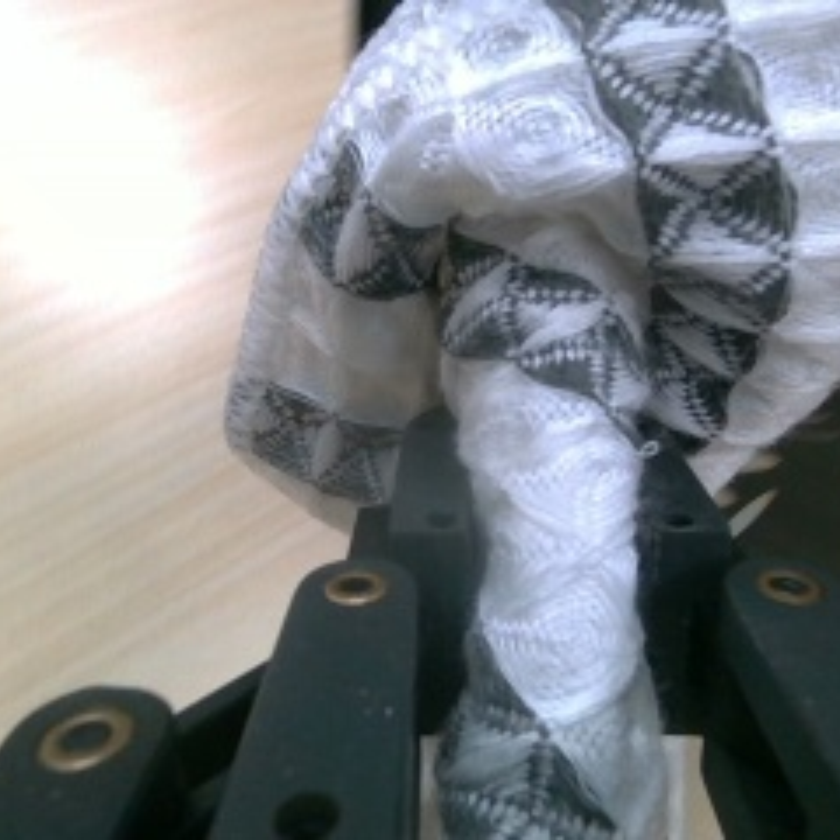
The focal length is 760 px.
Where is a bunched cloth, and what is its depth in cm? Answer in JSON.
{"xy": [586, 264], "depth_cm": 7.8}
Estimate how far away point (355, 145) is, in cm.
8.2
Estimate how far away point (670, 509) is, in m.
0.08
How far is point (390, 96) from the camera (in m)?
0.08
